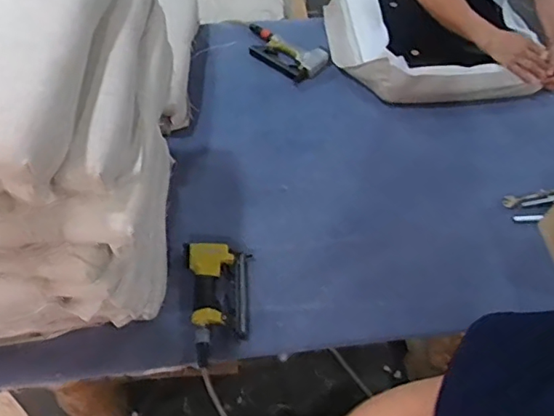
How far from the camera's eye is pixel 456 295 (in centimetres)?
115.5

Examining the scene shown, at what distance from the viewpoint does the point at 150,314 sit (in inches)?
39.35

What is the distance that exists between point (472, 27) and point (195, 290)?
976 mm

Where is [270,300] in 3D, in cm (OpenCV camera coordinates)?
(-1.3, 19.1, 107.4)

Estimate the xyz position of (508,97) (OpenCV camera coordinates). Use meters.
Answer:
(0.598, -0.286, 1.350)

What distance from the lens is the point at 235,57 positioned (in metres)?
1.50

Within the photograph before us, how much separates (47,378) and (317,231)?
2.047 feet

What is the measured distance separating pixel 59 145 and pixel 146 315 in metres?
0.48

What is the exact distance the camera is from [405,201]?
4.060ft

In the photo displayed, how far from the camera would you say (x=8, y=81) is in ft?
1.91

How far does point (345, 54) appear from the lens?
150.3cm

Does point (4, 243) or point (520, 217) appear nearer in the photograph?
point (4, 243)

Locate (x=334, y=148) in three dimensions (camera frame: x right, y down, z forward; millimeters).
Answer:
(145, -152, 1322)

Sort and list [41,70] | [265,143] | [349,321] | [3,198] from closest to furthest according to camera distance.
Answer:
[41,70] → [3,198] → [349,321] → [265,143]

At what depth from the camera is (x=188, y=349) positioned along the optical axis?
1.01 meters

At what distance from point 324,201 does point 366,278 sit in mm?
208

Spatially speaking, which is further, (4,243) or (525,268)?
(525,268)

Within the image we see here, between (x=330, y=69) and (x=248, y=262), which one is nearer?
(x=248, y=262)

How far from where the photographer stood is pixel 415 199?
1.24 m

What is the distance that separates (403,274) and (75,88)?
80.7 cm

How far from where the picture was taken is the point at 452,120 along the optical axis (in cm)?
133.6

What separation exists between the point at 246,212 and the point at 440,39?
747 mm

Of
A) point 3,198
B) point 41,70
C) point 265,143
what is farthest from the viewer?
point 265,143
